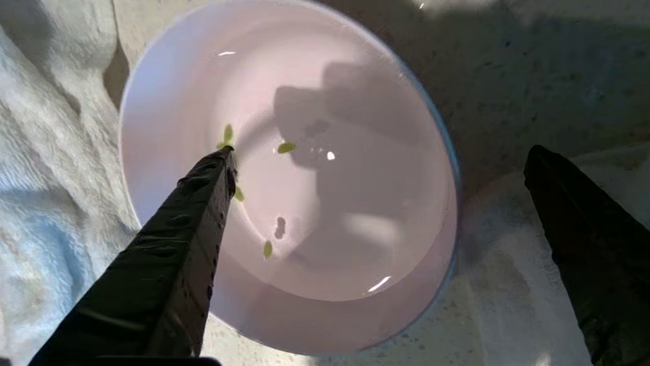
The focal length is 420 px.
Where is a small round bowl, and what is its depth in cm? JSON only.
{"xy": [266, 77], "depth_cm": 15.9}
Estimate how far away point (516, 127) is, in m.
0.143
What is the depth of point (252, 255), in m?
0.188
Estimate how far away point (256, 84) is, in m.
0.161
